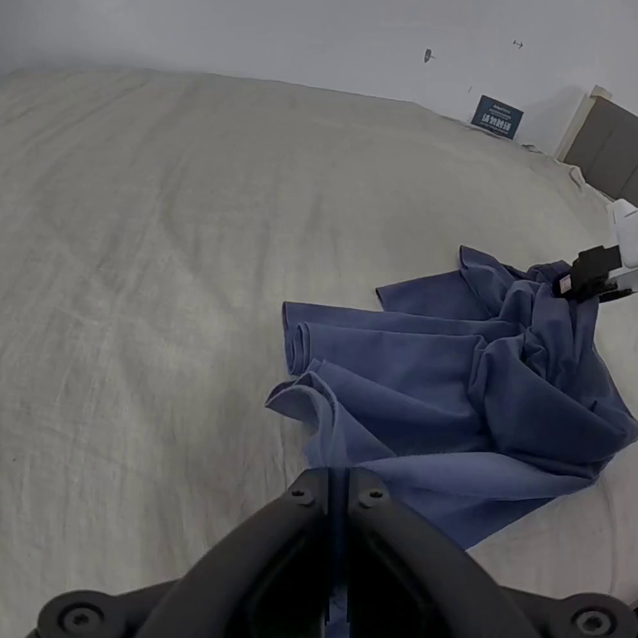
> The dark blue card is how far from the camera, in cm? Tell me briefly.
Around 105.5 centimeters.
